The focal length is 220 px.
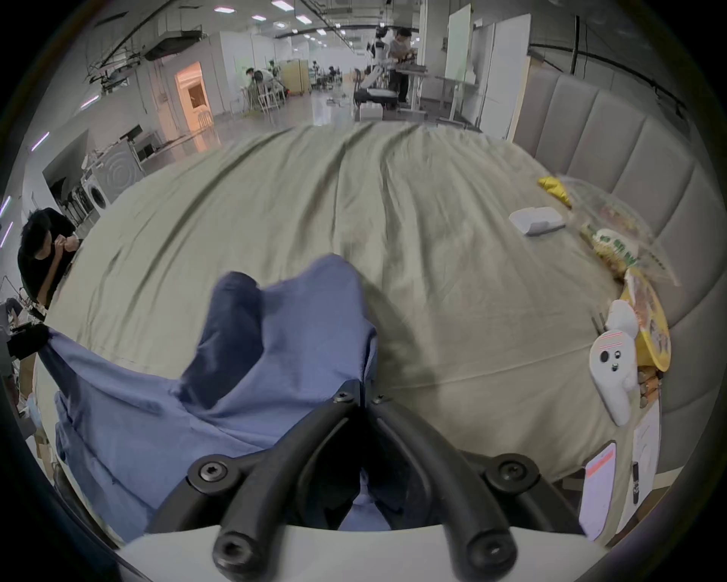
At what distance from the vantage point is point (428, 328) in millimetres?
188

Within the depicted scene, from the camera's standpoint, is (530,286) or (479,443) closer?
(479,443)

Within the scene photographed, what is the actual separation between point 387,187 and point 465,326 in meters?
0.238

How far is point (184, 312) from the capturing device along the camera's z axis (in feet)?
0.640

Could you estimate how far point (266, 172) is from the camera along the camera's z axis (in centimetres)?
36.6

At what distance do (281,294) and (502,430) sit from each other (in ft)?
0.785

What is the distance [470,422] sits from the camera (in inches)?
5.59

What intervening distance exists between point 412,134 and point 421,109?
3.638 m

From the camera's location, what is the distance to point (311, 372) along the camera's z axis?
6.32 inches

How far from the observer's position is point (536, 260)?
0.765 ft

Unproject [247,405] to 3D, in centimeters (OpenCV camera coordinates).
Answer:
(-9.6, 9.4, 14.4)

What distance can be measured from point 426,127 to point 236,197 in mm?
605

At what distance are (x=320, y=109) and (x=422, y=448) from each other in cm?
450.8

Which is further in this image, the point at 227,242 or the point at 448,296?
the point at 227,242

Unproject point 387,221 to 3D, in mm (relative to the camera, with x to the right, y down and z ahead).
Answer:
(31, -90, 266)

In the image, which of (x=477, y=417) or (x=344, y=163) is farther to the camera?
(x=344, y=163)

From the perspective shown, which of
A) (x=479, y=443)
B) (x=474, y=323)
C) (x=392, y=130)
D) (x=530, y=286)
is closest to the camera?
(x=479, y=443)

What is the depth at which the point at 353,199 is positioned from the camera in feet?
0.964

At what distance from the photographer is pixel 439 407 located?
0.151 meters

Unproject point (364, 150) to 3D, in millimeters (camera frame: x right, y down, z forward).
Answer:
(2, -307, 405)

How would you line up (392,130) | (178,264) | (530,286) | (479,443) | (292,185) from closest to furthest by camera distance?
(479,443) < (530,286) < (178,264) < (292,185) < (392,130)

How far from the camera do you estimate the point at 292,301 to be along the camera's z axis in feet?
0.634

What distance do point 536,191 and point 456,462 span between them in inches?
21.28
